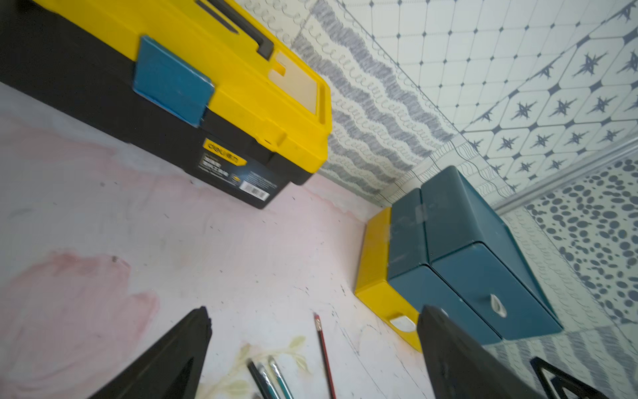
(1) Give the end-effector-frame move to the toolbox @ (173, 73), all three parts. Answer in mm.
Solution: Left by 133 millimeters / up by 88 millimeters / forward by 174 millimeters.
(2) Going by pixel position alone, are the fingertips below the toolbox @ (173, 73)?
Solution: Yes.
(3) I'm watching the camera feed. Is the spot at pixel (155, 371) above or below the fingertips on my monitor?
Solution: Below.
